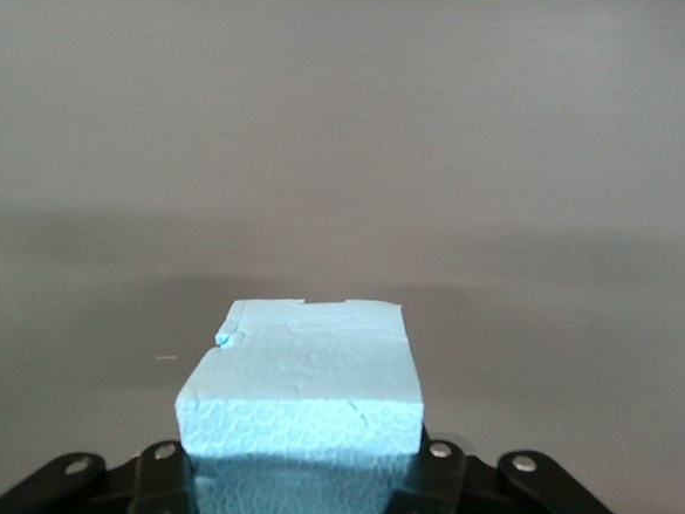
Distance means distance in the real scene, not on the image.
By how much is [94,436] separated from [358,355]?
0.27 metres

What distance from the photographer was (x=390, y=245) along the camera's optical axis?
0.926 ft

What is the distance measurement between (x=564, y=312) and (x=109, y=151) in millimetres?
301

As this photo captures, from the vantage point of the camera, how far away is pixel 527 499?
0.324ft

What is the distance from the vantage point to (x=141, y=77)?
0.821ft

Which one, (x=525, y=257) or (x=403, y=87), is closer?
(x=403, y=87)

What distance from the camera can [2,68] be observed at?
0.806 ft

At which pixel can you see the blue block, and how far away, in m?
(301, 376), 0.116 m

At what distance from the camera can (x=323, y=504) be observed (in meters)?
0.11

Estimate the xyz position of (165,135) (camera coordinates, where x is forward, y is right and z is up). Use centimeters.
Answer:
(25.9, -10.2, 7.0)

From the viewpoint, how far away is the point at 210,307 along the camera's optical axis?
0.946ft

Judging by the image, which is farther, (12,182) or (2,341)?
(2,341)

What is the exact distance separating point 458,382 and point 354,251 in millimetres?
118

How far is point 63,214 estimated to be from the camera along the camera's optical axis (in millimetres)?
269

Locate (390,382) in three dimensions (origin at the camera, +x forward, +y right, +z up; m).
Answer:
(0.116, 0.012, -0.032)

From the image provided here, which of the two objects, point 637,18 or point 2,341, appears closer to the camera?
point 637,18

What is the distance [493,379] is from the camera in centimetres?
31.0

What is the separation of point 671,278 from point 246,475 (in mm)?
303
